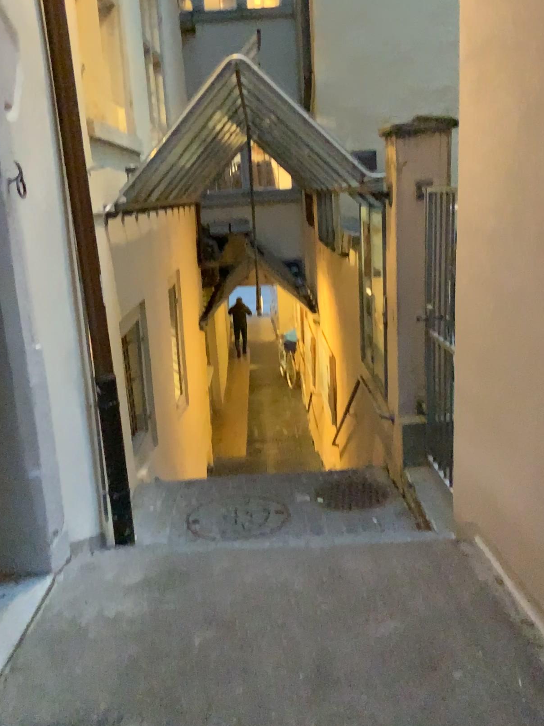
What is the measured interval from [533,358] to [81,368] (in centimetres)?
228

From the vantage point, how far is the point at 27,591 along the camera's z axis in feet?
8.70

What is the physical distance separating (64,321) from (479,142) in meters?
2.04

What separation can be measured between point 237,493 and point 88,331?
5.65 feet

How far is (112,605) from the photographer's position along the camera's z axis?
100 inches

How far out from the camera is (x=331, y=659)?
216 centimetres

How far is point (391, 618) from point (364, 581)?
0.27 metres

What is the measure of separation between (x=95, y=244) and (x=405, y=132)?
1931 mm

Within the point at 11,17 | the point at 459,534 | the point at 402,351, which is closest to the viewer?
the point at 11,17

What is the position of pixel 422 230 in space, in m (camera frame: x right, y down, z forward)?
(0.90, -0.79, 4.27)

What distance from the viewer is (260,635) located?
7.55 ft

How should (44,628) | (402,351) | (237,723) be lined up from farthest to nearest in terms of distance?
(402,351), (44,628), (237,723)

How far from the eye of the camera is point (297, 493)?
15.6ft

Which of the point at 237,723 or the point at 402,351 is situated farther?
the point at 402,351

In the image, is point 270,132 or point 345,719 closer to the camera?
point 345,719

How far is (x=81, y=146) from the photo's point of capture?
11.3ft

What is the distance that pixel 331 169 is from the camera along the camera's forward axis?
4758 millimetres

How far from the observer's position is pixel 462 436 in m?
3.03

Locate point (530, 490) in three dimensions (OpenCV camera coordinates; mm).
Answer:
(829, 409, 2285)

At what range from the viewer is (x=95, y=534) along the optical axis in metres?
3.53

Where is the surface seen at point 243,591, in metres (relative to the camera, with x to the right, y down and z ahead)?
(-0.10, 0.84, 2.60)

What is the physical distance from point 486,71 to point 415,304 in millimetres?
2015
